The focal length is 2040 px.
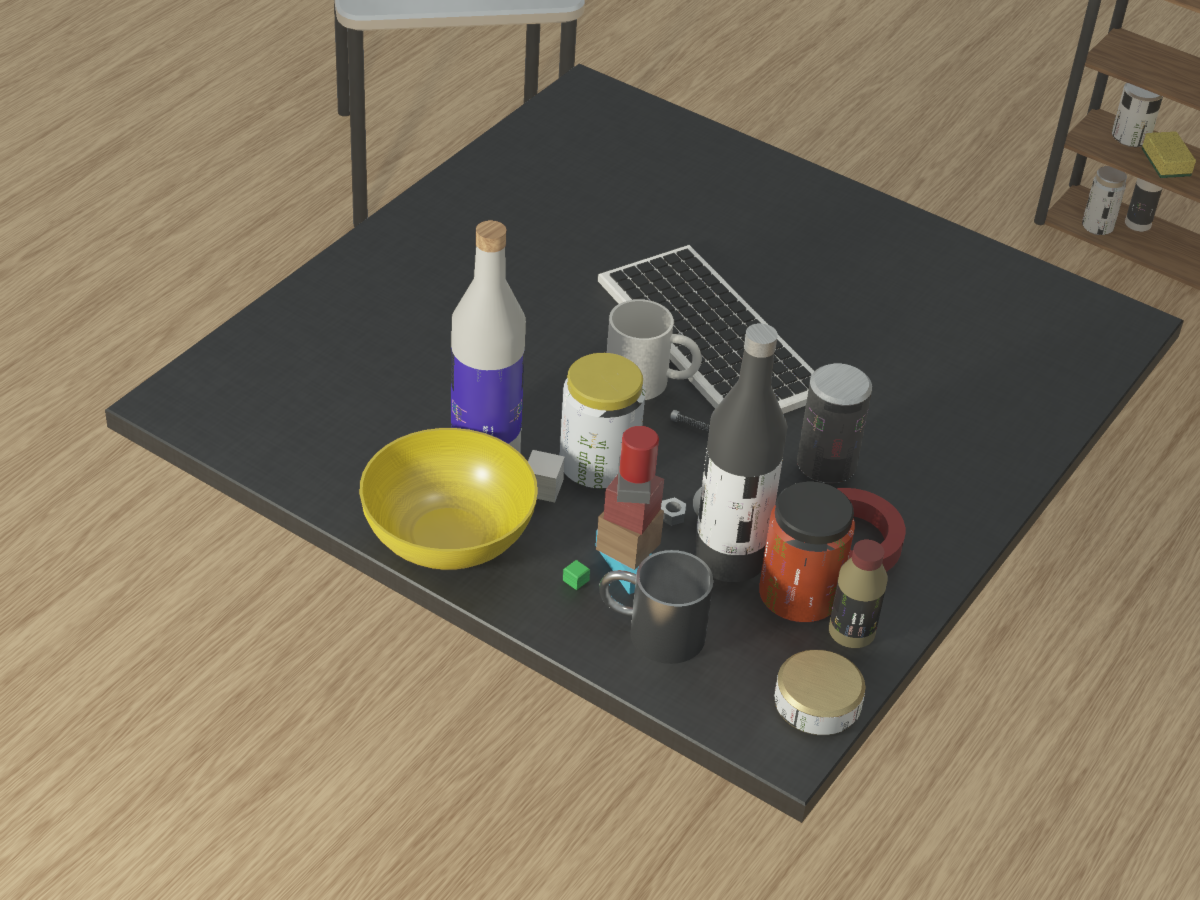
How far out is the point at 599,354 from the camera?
85.14 inches

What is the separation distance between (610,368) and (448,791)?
97.7 centimetres

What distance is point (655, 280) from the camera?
8.014 feet

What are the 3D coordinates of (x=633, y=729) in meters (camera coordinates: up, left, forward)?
(-0.411, -0.049, 3.009)

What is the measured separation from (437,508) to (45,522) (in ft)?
4.287

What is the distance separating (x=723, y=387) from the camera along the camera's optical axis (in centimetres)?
230.4

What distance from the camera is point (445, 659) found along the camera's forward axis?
3.088 m

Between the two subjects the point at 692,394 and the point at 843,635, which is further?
the point at 692,394

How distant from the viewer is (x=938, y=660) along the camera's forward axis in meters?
3.143

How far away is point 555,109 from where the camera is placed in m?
2.726

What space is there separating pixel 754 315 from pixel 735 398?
0.451 m

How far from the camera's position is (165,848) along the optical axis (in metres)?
2.809

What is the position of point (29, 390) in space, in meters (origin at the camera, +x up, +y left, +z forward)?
(0.101, 0.970, 3.476)

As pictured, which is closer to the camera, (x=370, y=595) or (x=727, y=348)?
(x=727, y=348)

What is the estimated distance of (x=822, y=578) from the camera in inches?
79.62

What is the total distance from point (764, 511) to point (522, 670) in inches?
43.45

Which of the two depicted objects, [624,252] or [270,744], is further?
[270,744]
